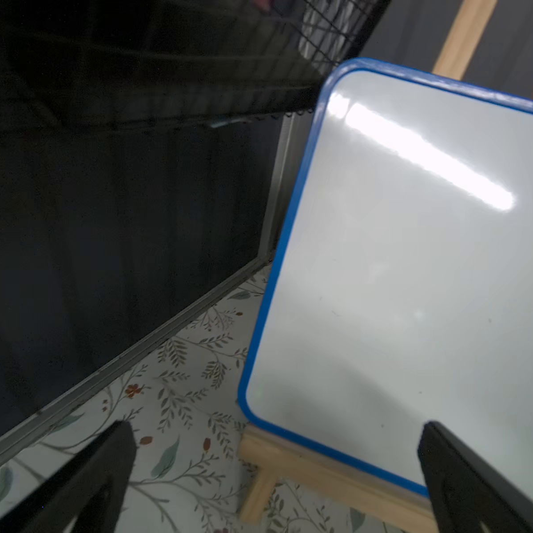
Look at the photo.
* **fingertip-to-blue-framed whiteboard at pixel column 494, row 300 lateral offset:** 11.6 cm to the right
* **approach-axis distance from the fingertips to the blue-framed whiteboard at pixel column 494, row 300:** 7.0 cm
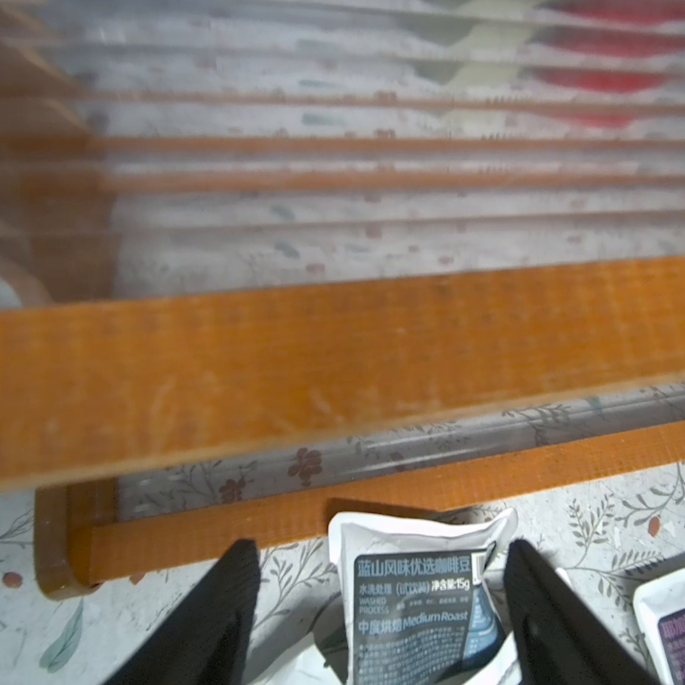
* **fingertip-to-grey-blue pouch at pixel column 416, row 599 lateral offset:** 1.7 cm to the right
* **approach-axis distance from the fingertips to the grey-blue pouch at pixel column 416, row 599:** 4.3 cm
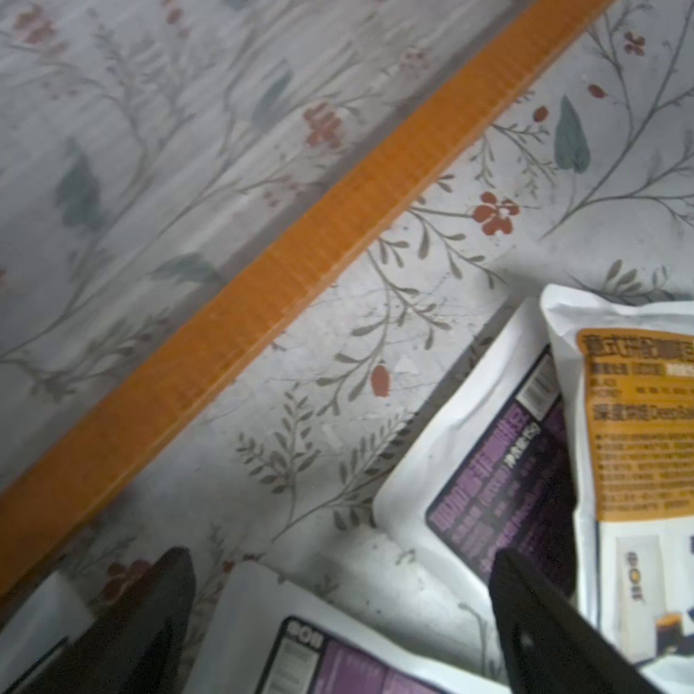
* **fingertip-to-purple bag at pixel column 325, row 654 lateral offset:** 0.4 cm to the left
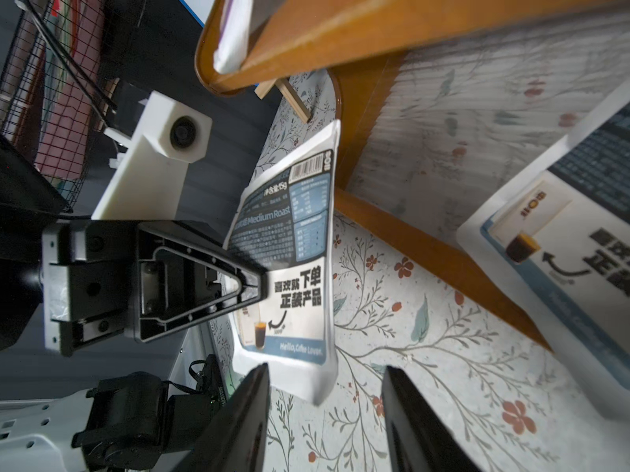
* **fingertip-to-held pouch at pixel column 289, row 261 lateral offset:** 2.1 cm to the left
